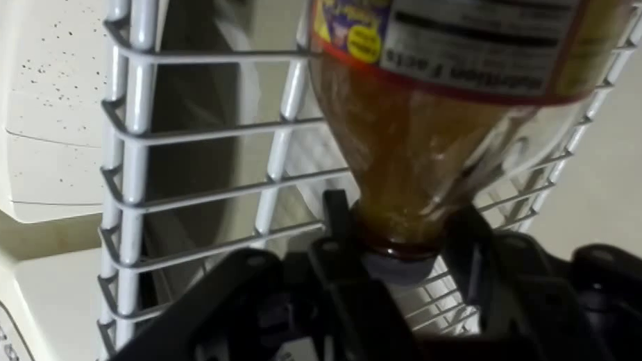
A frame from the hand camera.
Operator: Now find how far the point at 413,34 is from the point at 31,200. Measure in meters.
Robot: around 0.383m
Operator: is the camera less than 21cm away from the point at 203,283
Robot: yep
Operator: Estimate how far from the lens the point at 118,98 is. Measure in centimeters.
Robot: around 15.3cm
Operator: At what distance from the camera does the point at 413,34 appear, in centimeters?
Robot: around 10.4cm
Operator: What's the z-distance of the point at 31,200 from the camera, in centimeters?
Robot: around 39.4cm
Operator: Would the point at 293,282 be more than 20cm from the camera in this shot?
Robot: nope
